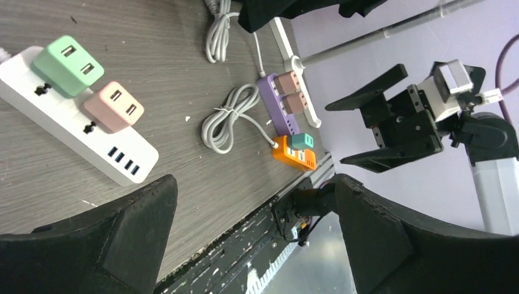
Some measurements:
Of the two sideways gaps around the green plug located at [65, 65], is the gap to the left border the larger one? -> no
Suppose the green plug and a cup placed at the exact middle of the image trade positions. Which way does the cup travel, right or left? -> left
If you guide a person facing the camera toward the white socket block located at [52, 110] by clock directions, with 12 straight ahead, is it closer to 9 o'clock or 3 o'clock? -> 3 o'clock
